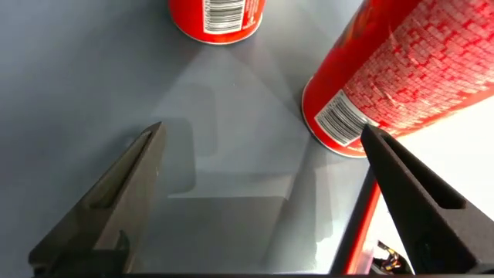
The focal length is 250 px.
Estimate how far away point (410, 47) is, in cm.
8.4
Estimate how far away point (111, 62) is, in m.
0.163
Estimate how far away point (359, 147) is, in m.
0.143
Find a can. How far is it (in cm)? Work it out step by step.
Pixel: (218, 22)
Edges: (174, 22), (260, 22)
Apparent size = 260 - 174 = 86 px
True size: about 5.9 cm
Depth = focal length * true size / apparent size = 250 * 5.9 / 86 = 17.2 cm
